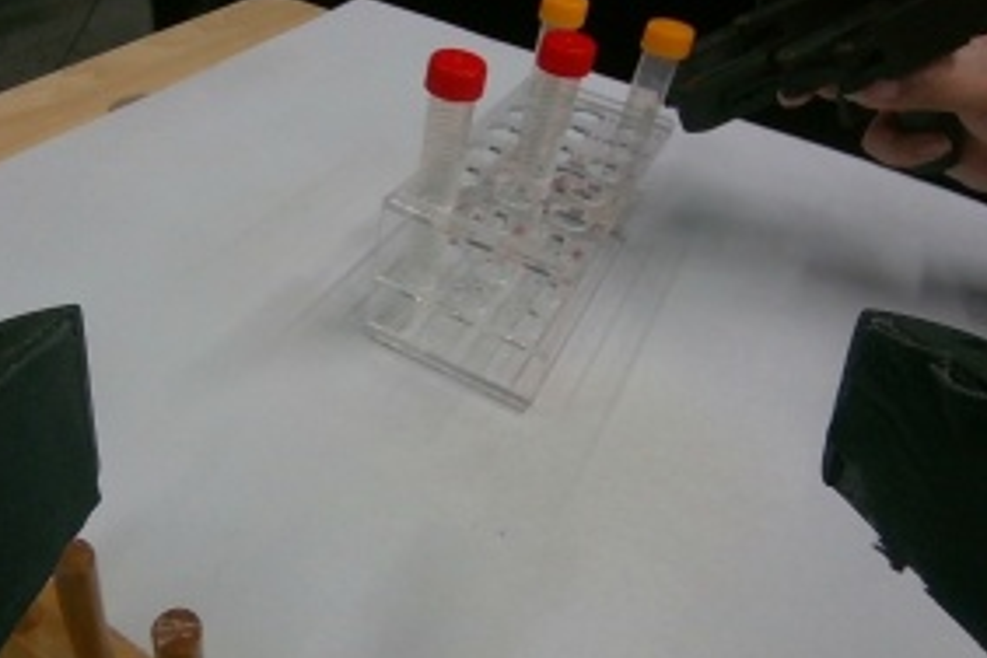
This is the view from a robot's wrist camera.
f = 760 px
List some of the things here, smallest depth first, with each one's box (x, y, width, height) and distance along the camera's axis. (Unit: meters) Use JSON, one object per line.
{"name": "red-capped test tube", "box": [420, 49, 66, 161], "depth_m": 0.260}
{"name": "red-capped test tube", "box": [497, 28, 101, 178], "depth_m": 0.286}
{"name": "clear plastic tube rack", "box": [364, 88, 308, 322], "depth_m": 0.297}

